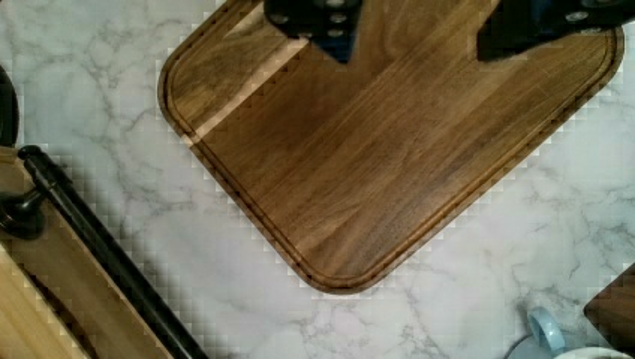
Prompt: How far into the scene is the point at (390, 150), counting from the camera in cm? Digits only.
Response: 44.9

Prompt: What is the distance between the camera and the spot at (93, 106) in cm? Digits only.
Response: 50.0

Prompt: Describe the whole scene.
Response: A brown wooden board with rounded corners and a groove around its edge lies on a white, grey-veined marble-look surface. Dark gripper parts reach in from the top, and a black bar handle attached to a wooden item is at the lower left. Part of a light blue mug or cup and a dark wooden corner show at the lower right.

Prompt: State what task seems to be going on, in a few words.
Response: Unclear; the gripper is over a wooden board.

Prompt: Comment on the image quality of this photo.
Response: The image is fairly soft, with visible blocky compression artifacts on the pale surface.

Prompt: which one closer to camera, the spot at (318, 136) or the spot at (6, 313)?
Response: spot at (6, 313)

